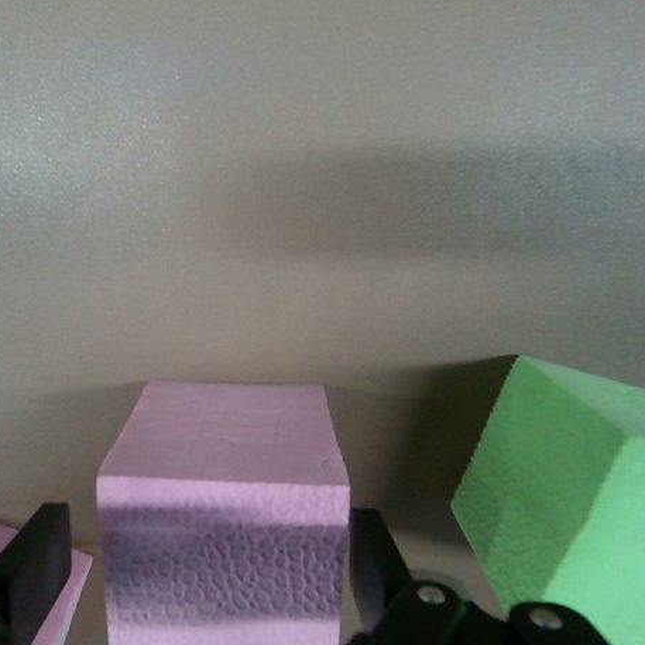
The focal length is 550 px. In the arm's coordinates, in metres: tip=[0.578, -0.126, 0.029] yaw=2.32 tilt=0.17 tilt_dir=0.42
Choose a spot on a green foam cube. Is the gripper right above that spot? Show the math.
Green foam cube: pixel (587, 491)
Where the gripper would land: (210, 541)
Error right in the picture: about 0.095 m
Error up in the picture: about 0.030 m
Picture right, in the arm's axes = (cos(yaw), sin(yaw)) = (cos(2.32), sin(2.32)) = (-0.681, 0.732)
Picture up, in the arm's axes = (-sin(yaw), cos(yaw)) = (-0.732, -0.681)
Move = error right * picture right + error up * picture up = 0.095 * (-0.681, 0.732) + 0.030 * (-0.732, -0.681) = (-0.087, 0.049) m
New position = tip + move = (0.578, -0.126) + (-0.087, 0.049) = (0.491, -0.077) m
Length of the move = sqrt((-0.087)^2 + 0.049^2) = 0.100 m
Lined up (within 0.02 m)? 0.100 >= 0.02, so no
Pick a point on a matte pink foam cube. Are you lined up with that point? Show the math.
Matte pink foam cube: pixel (223, 548)
Where the gripper would land: (210, 541)
Error right in the picture: about 0.008 m
Error up in the picture: about 0.019 m
Picture right, in the arm's axes = (cos(yaw), sin(yaw)) = (cos(2.32), sin(2.32)) = (-0.681, 0.732)
Picture up, in the arm's axes = (-sin(yaw), cos(yaw)) = (-0.732, -0.681)
Move = error right * picture right + error up * picture up = 0.008 * (-0.681, 0.732) + 0.019 * (-0.732, -0.681) = (-0.019, -0.007) m
New position = tip + move = (0.578, -0.126) + (-0.019, -0.007) = (0.559, -0.133) m
Length of the move = sqrt((-0.019)^2 + (-0.007)^2) = 0.02025 m
Lined up (within 0.02 m)? 0.02025 >= 0.02, so no
